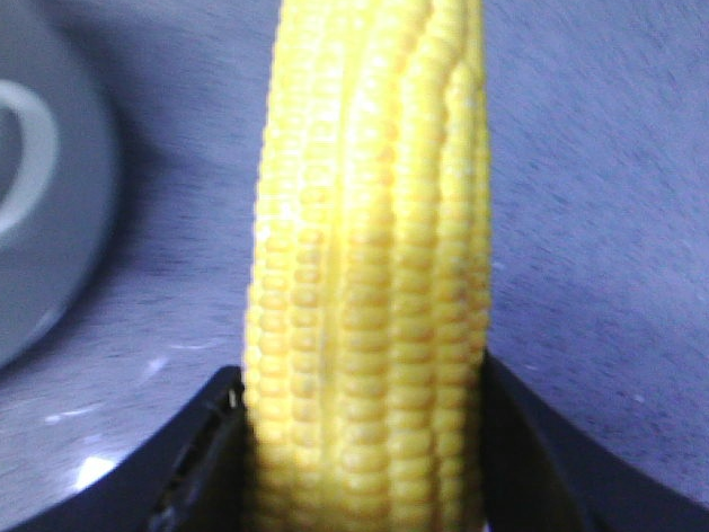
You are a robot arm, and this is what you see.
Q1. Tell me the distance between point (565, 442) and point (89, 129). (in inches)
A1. 11.3 inches

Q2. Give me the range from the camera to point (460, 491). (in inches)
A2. 3.7 inches

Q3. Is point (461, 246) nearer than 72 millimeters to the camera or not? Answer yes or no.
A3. no

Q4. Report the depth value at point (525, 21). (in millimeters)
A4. 352 millimeters

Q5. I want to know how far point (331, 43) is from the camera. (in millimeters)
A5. 93 millimeters

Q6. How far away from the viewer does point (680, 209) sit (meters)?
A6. 0.315 meters

